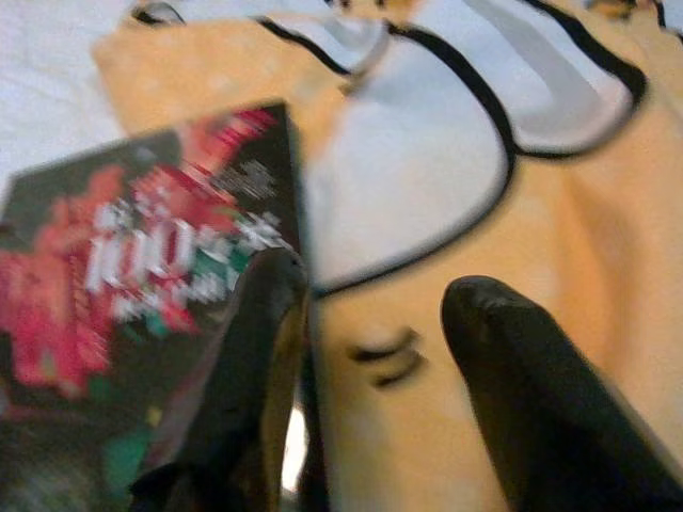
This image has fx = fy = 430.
Which is closer to the camera if you compare the spot at pixel 394,296 and the spot at pixel 449,129?
The spot at pixel 394,296
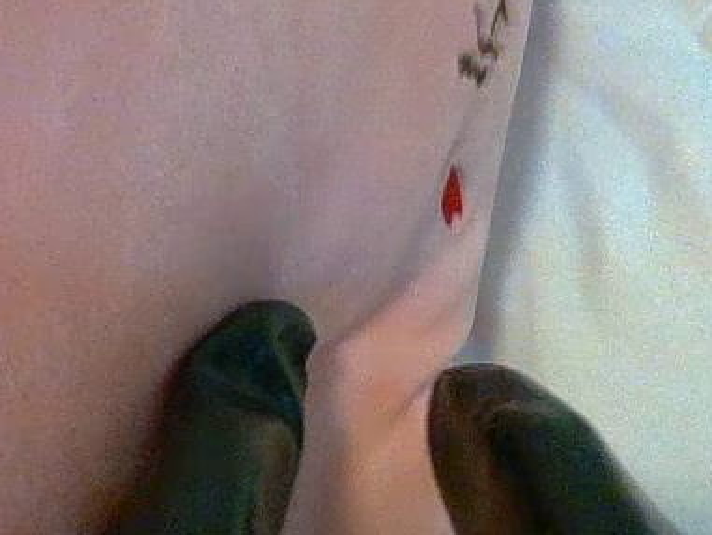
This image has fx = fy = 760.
Which is closer to the camera if you compare the spot at pixel 387,303 and the spot at pixel 649,348?
The spot at pixel 387,303
